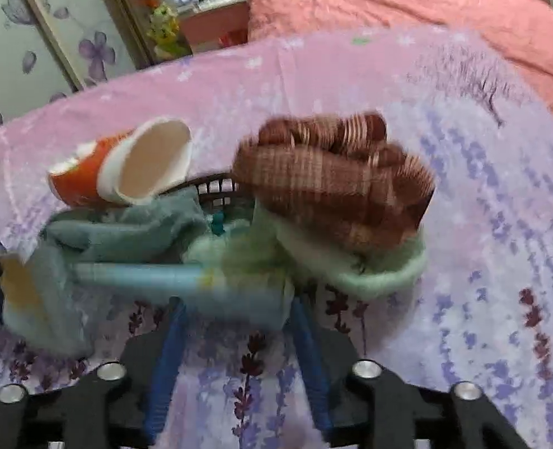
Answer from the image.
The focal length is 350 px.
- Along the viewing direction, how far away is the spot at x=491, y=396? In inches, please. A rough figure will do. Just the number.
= 4
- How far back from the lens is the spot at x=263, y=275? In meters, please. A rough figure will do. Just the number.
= 0.13
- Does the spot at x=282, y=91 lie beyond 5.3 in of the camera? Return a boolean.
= True
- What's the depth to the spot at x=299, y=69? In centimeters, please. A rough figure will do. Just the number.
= 29
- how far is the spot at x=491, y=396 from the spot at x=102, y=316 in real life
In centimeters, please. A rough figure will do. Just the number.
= 18
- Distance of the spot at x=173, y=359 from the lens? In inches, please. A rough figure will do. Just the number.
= 4
